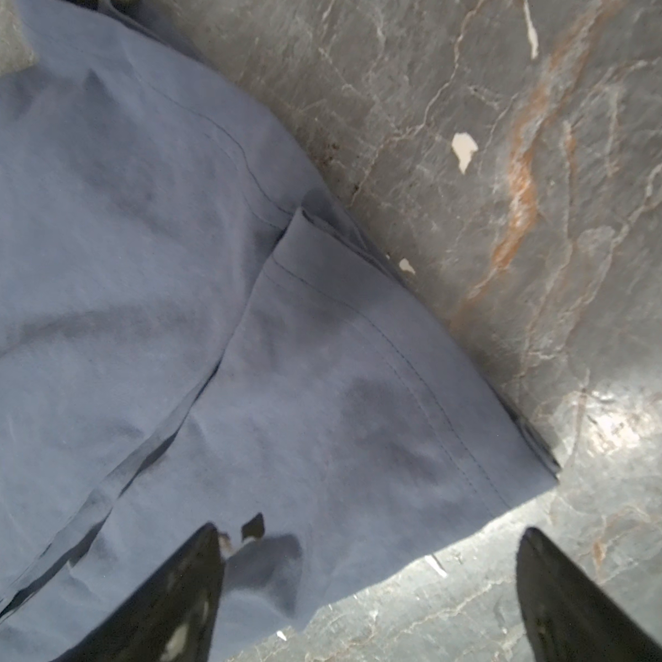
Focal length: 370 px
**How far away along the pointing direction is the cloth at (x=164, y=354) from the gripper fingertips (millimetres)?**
70 mm.

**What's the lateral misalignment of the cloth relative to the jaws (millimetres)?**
Left 85 mm.

